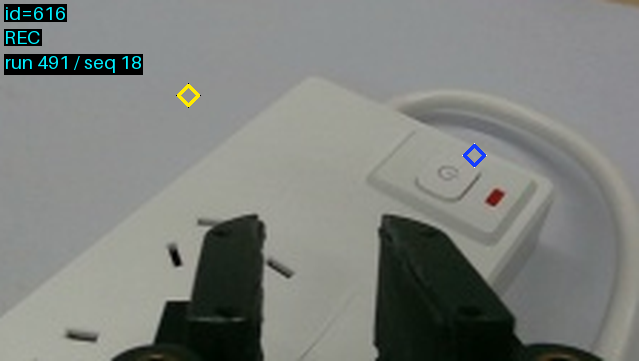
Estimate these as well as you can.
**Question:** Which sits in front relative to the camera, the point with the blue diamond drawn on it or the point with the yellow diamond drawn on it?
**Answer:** The point with the blue diamond drawn on it is nearer the lens.

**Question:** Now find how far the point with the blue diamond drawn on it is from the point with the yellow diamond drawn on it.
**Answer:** The distance is about 11.4 cm.

